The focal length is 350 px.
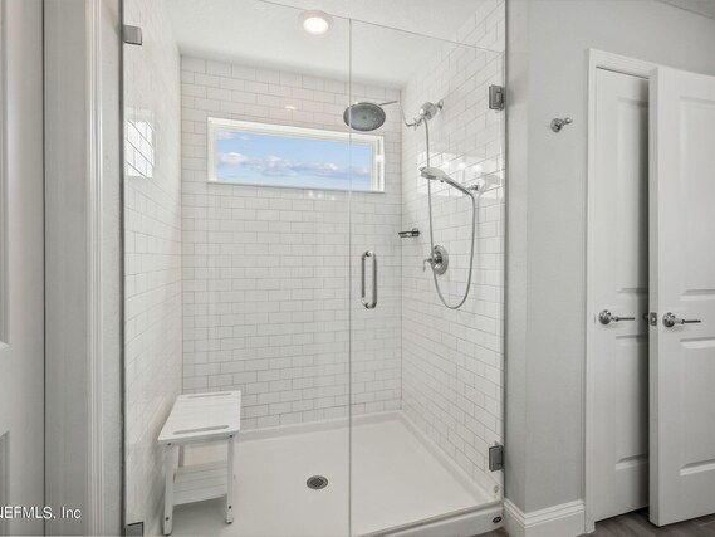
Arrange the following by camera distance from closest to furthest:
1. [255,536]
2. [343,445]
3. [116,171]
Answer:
[116,171], [255,536], [343,445]

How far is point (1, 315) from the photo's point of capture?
83cm

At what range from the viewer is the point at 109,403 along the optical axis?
1086mm

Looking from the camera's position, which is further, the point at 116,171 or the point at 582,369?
the point at 582,369

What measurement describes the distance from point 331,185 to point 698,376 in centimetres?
201

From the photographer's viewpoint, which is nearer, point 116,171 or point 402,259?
point 116,171

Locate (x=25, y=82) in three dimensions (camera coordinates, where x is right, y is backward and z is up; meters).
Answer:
(-0.89, -0.89, 0.50)

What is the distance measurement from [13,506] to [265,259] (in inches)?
46.1

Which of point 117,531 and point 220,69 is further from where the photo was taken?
point 220,69

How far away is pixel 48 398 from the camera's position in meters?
0.97

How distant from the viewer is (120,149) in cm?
115

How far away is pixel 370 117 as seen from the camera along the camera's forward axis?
1.79 metres

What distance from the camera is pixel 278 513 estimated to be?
5.06ft

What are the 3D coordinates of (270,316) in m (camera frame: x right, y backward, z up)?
(-0.45, -1.75, -0.24)

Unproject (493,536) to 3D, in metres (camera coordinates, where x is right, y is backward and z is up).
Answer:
(0.61, -1.59, -1.21)

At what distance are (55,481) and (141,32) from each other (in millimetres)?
1501

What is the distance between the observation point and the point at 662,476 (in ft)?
5.43

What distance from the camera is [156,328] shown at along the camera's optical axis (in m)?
1.44

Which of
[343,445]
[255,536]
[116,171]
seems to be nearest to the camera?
[116,171]

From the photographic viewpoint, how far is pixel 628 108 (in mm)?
1725

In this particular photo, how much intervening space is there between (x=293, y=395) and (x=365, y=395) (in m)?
0.38

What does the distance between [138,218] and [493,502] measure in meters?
1.98

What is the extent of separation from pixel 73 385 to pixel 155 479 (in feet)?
2.37
